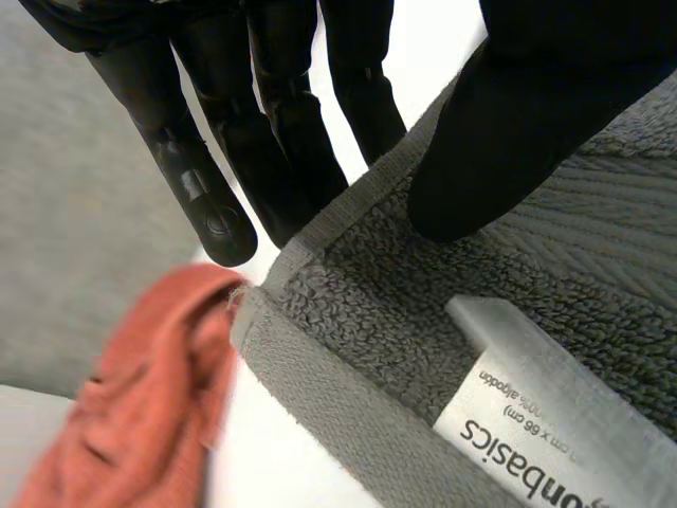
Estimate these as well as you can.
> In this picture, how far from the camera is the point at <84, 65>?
The distance between the lens and the point at <84, 65> is 48.5 cm.
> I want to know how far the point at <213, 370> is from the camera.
The point at <213, 370> sits 34.4 cm from the camera.
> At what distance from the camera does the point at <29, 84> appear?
The photo places the point at <29, 84> at a depth of 46.7 cm.
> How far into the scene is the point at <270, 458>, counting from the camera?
The depth of the point at <270, 458> is 24.7 cm.
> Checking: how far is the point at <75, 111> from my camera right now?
The point at <75, 111> has a depth from the camera of 49.3 cm.
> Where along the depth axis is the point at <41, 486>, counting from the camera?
The point at <41, 486> has a depth from the camera of 34.0 cm.
